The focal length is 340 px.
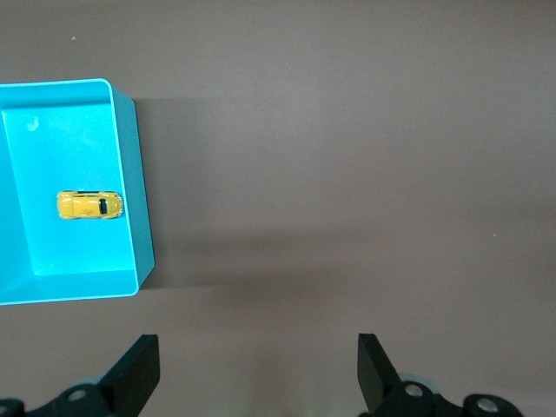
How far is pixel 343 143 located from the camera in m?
0.58

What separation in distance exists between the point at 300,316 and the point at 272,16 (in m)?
0.53

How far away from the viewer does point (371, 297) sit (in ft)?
2.08

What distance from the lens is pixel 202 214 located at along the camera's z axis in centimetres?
60.2

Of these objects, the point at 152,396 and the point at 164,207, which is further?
the point at 152,396

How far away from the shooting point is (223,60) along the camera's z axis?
55.5 cm

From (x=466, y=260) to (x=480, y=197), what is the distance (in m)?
0.12

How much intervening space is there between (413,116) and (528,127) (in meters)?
0.20

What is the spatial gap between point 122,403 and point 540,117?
72.6cm

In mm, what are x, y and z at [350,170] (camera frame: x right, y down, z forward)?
(123, -73, 592)

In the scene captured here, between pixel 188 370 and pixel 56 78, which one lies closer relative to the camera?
pixel 56 78

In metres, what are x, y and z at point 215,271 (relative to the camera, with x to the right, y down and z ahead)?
(-0.119, 0.109, 0.621)

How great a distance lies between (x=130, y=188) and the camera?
50.0 cm

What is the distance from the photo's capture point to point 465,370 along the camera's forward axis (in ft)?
2.19

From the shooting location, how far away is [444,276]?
2.067 ft

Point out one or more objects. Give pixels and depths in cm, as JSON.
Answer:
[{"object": "bin", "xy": [132, 187], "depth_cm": 51.0}]

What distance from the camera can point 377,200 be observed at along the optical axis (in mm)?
602

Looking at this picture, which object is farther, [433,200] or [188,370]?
[188,370]
